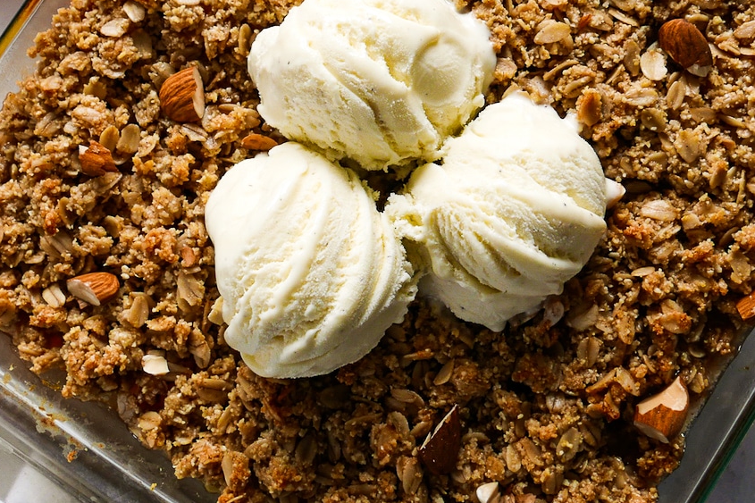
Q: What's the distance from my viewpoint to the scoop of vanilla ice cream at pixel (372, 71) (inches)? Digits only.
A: 14.0
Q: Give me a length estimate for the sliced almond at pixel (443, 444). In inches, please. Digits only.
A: 0.7
